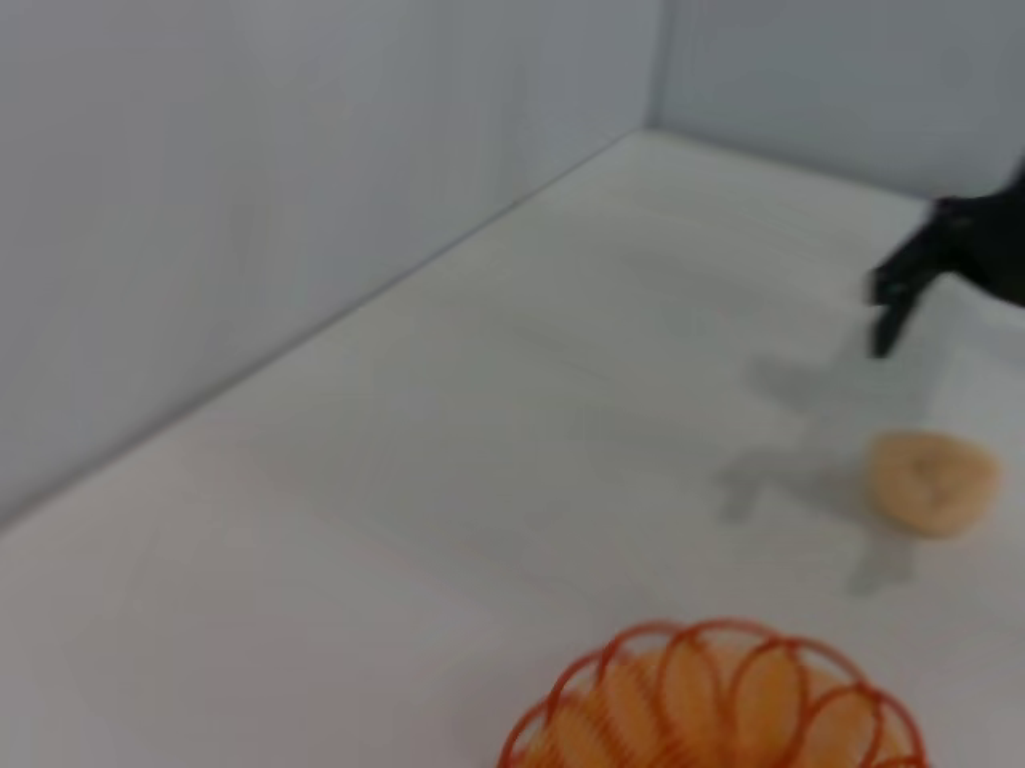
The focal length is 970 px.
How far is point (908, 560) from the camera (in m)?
0.491
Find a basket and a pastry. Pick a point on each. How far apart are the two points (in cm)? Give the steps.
Basket: pixel (718, 706), depth ≈ 39.3 cm
Pastry: pixel (934, 480), depth ≈ 50.1 cm
Offset in the image plane ≈ 15.6 cm
Depth offset = 50.1 - 39.3 = 10.8 cm
Distance = √(offset in the image plane² + depth offset²) = √(15.6² + 10.8²) = 19.0 cm
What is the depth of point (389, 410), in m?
0.548
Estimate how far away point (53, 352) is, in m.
0.443
